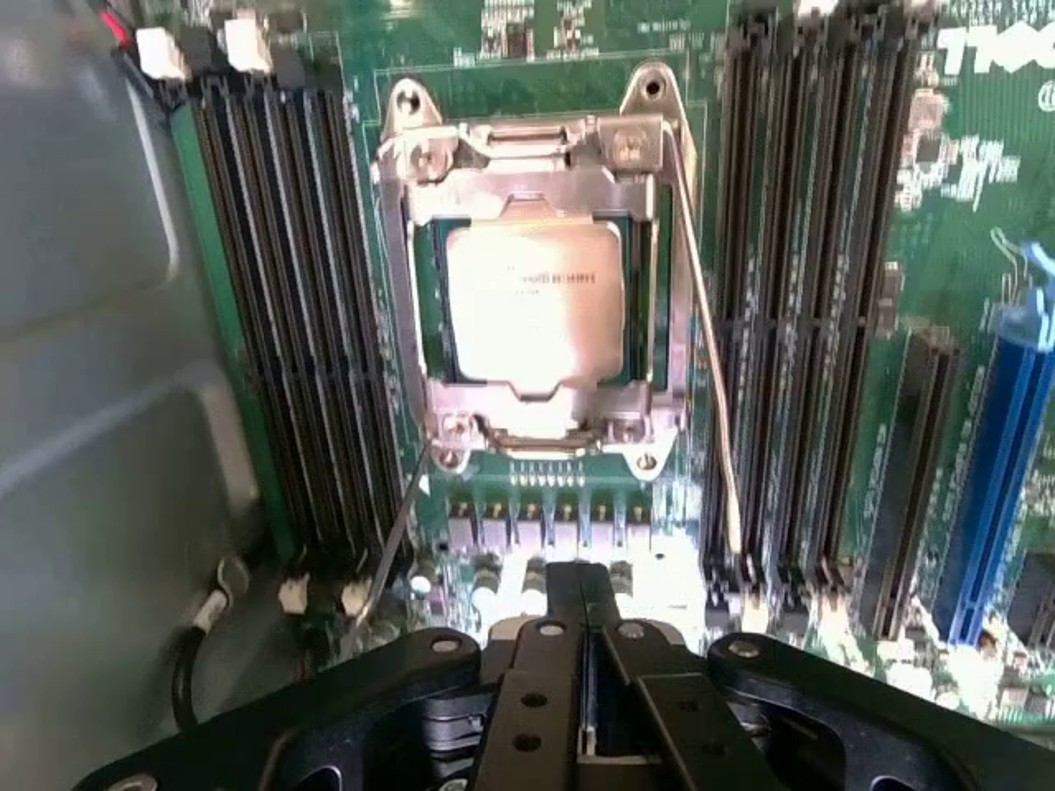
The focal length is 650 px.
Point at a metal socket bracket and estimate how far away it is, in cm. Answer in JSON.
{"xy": [595, 165], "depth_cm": 14.9}
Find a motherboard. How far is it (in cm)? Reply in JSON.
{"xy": [464, 206], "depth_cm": 15.4}
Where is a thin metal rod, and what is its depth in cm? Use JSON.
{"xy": [734, 534], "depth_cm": 18.3}
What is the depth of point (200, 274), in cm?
17.7
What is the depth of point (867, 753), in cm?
8.3
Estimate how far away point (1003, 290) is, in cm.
15.3
